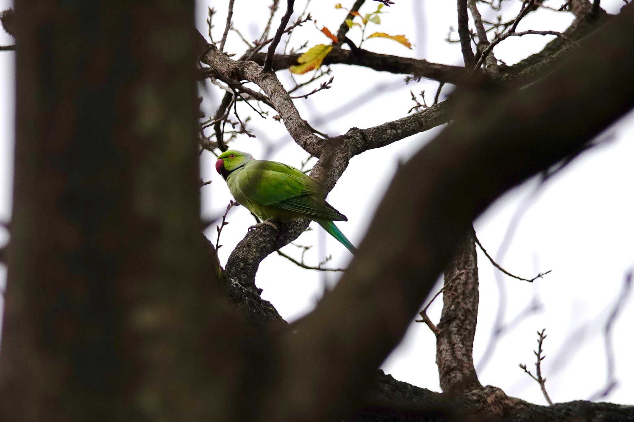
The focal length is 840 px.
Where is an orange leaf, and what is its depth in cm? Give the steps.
Location: (392, 37)
Edges: (368, 36), (411, 44)
Apparent size = √((411 − 368)² + (44 − 36)²) = 44 px
Physical size ≈ 6.5 cm
Distance = focal length × physical size ÷ apparent size = 840 × 6.5 ÷ 44 = 124.1 cm
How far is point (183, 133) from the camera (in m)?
0.777
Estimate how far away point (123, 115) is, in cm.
76.6
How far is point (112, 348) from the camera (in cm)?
76.2
